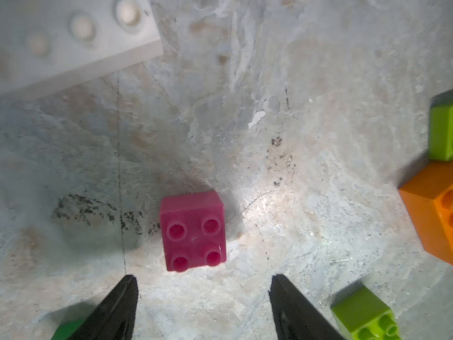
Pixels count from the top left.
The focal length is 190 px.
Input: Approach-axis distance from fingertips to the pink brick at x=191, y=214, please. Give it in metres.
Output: 0.013 metres.
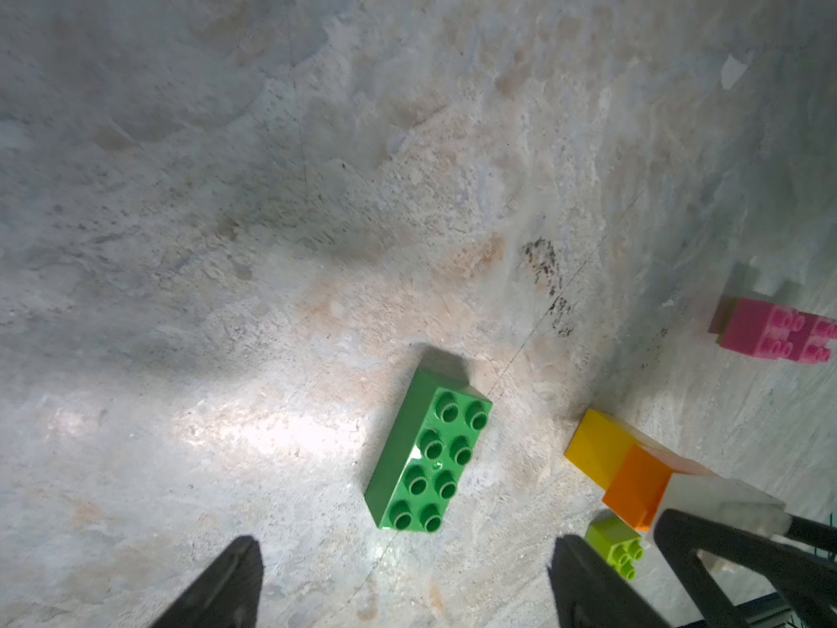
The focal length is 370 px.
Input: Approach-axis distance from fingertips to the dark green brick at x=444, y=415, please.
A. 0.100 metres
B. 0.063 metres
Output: B.
